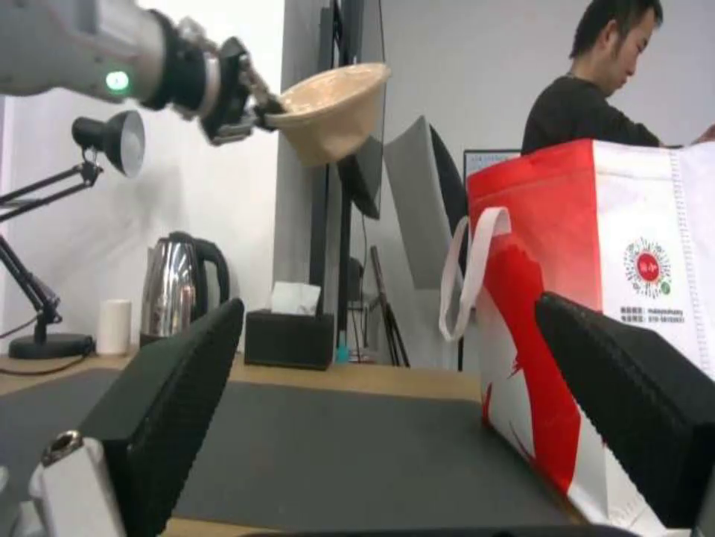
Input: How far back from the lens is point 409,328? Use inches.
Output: 126.3
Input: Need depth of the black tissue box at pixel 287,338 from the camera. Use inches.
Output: 33.9
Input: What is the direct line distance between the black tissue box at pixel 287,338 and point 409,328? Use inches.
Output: 96.1
